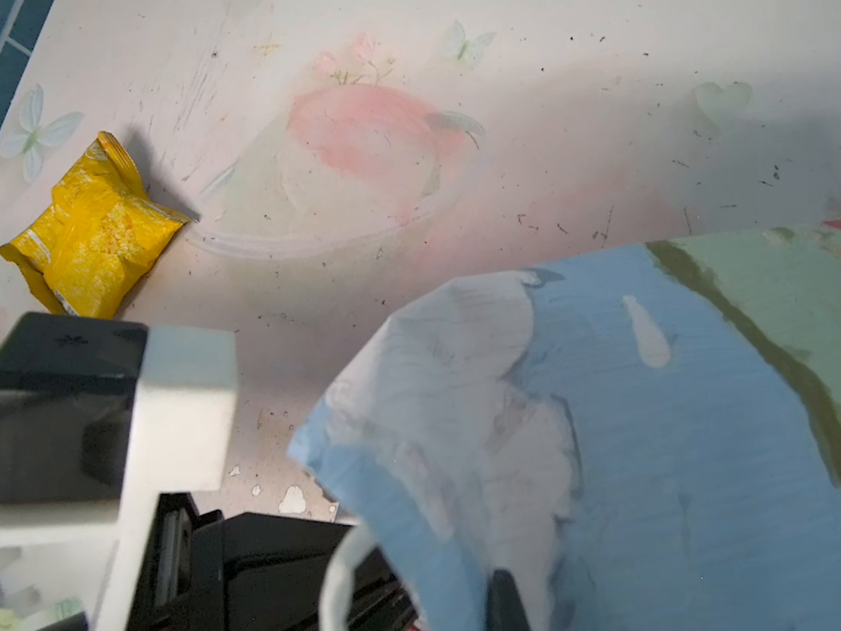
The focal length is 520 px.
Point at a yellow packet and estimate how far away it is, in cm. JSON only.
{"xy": [97, 239], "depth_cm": 41.0}
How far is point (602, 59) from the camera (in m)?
0.37
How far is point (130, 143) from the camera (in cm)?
49.2
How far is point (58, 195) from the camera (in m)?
0.43
